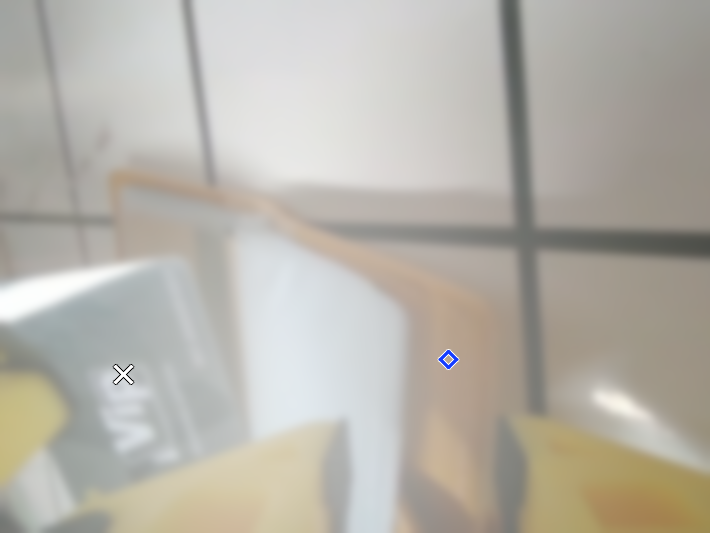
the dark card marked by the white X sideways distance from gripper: Left 7 cm
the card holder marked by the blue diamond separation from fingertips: 3 cm
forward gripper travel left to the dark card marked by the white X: 5 cm
